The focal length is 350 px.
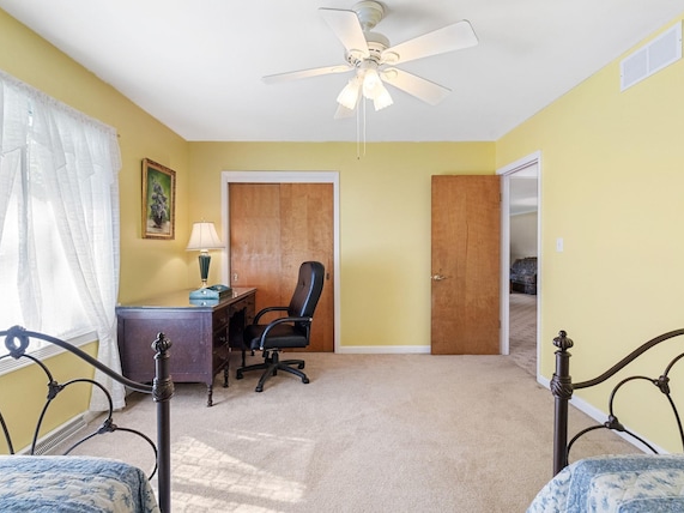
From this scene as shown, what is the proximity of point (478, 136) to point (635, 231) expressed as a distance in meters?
2.01

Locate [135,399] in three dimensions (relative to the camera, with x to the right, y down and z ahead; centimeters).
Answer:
(-160, 111, 270)

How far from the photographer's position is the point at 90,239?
2273 mm

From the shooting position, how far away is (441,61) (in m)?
2.22

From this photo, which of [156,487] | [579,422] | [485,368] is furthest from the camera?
[485,368]

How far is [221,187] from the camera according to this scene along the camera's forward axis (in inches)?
153

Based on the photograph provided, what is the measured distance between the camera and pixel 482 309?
3778mm

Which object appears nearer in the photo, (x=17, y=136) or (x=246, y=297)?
(x=17, y=136)

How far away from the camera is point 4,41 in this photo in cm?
175

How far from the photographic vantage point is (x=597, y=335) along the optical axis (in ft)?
7.90

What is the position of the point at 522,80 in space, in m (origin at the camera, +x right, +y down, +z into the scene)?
(1.30, -1.26, 2.49)

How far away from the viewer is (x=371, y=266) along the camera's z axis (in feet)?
12.8

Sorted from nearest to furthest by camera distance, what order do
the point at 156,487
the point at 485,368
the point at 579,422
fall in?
the point at 156,487
the point at 579,422
the point at 485,368

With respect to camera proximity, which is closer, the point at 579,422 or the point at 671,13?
the point at 671,13

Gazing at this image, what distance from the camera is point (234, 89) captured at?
2.61m

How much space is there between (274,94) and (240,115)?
596 mm

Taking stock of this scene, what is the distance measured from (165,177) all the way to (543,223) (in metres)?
3.48

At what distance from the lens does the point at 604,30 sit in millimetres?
1911

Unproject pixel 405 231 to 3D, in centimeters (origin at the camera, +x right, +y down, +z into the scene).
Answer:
(72, -28, 391)

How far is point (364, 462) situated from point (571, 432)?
1423 mm

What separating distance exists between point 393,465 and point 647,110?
8.11ft

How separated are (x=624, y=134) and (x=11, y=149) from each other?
3.43 metres

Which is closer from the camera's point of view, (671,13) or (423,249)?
(671,13)
